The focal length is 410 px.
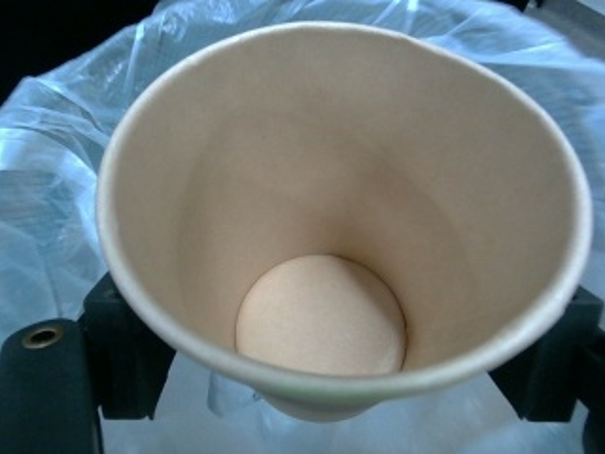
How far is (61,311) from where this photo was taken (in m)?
0.159

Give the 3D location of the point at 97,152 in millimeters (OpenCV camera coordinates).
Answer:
(-94, -34, 182)

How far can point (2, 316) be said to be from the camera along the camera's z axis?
0.447 feet

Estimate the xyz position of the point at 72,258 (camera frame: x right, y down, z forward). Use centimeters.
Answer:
(-10.1, 1.4, 17.4)

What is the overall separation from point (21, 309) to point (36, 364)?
0.105 meters

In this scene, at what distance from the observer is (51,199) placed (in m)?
0.171

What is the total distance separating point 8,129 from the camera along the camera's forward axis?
156 millimetres

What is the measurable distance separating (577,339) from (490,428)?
0.313 meters

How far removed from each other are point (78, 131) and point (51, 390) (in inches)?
5.89

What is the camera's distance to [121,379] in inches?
2.84

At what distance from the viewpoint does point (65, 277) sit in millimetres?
170

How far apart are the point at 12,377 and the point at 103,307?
0.016 meters

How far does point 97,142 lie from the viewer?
7.11 inches

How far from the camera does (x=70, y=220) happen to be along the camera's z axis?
177 mm

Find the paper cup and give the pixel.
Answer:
[345,218]
